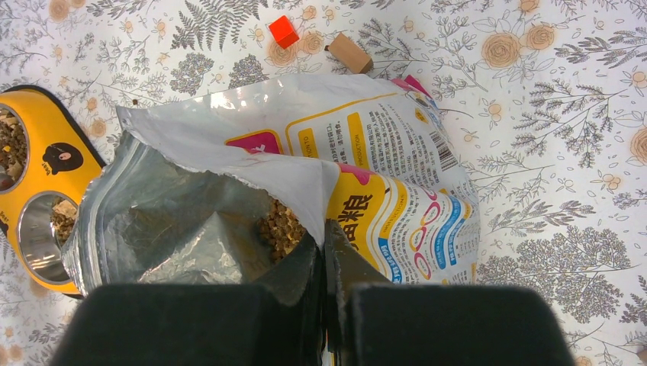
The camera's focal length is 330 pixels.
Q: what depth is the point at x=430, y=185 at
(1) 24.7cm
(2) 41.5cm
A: 1
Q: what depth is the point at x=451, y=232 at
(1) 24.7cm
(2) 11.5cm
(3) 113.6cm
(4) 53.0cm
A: 1
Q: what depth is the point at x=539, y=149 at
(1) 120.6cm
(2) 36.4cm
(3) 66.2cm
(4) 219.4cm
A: 2
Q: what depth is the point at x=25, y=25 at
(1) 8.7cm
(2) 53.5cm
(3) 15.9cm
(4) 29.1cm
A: 2
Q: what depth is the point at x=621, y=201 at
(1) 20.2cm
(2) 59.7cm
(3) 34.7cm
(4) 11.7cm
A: 3
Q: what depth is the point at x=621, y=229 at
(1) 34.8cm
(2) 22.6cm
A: 1
